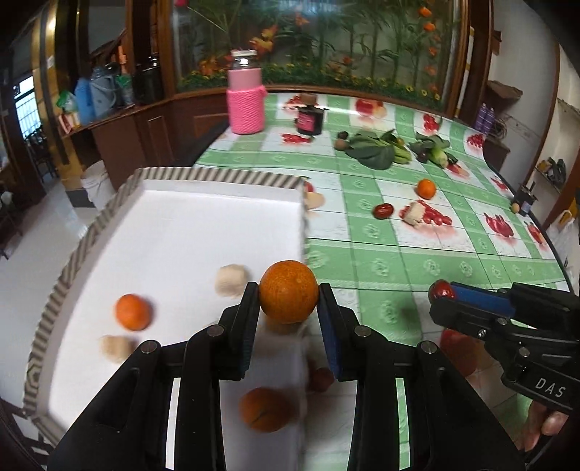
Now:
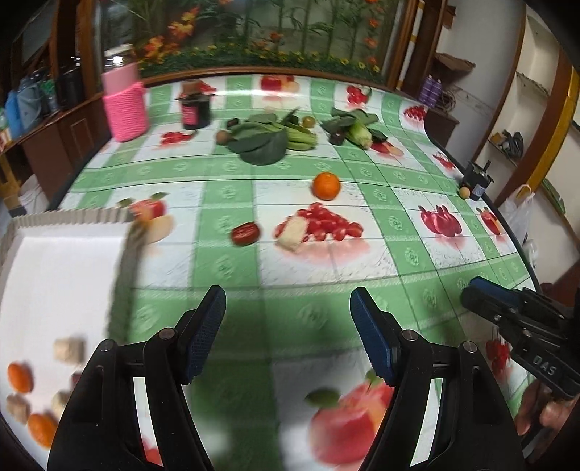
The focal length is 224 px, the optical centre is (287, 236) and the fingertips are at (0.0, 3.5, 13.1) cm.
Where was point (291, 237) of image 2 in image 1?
[416, 217]
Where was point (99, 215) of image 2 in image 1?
[263, 178]
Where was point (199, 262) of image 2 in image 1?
[353, 226]
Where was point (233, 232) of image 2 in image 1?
[376, 208]
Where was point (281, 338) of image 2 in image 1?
[416, 278]
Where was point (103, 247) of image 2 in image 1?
[263, 205]
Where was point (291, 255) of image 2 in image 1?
[413, 229]
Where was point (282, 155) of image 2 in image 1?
[389, 164]
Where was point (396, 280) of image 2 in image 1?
[475, 255]
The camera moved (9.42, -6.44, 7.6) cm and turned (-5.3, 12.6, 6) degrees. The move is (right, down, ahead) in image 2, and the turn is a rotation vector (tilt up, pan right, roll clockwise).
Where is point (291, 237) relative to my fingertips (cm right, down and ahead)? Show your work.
Match in image 1: (416, 217)
Lens distortion: too large to triangulate
Estimated depth ≈ 19.1 cm
Right of the camera = (x - centre x) * depth / focal length = (291 - 287) * 19.1 / 224 = 0.3 cm
Down from the camera = (y - centre y) * depth / focal length = (237 - 236) * 19.1 / 224 = 0.1 cm
Offset = (right, down, depth) - fingertips = (0.3, 0.1, 19.1) - (0.0, 3.5, 13.1) = (0.3, -3.4, 6.0) cm
Between the fingers? no
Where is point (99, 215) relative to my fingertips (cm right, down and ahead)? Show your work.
Match in image 1: (263, 178)
Lens distortion: too large to triangulate
Estimated depth ≈ 15.8 cm
Right of the camera ≈ -18.1 cm
Down from the camera ≈ -2.0 cm
Offset = (right, down, depth) - fingertips = (-18.1, -2.0, 15.8) - (0.0, 3.5, 13.1) = (-18.1, -5.5, 2.7) cm
Between the fingers? no
